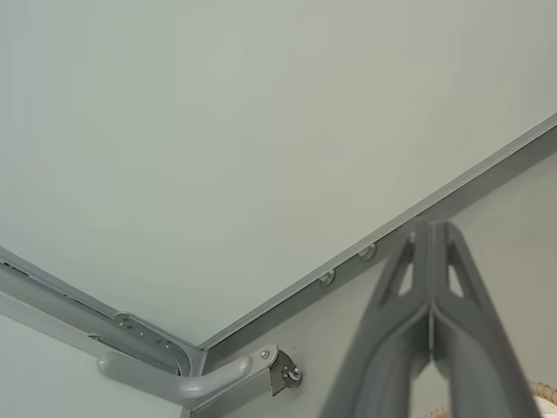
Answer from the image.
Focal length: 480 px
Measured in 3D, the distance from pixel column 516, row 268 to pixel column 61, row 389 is 73 cm.
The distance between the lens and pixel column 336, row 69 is 68 cm.
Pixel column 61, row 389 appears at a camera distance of 83 cm.
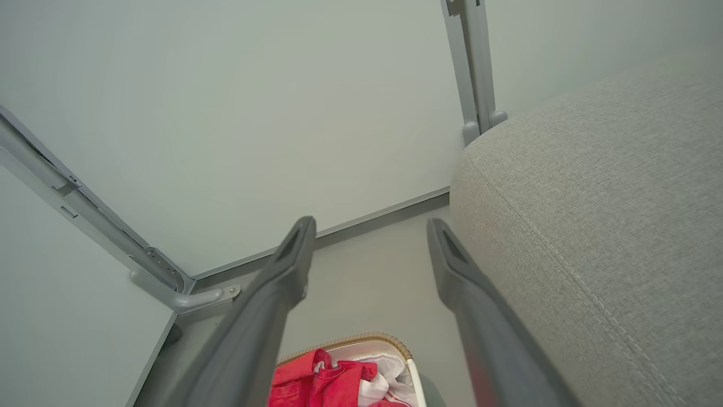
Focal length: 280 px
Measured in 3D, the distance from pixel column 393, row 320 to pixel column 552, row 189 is 47 cm.
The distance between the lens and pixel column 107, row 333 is 63 cm.
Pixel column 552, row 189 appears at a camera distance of 27 cm.
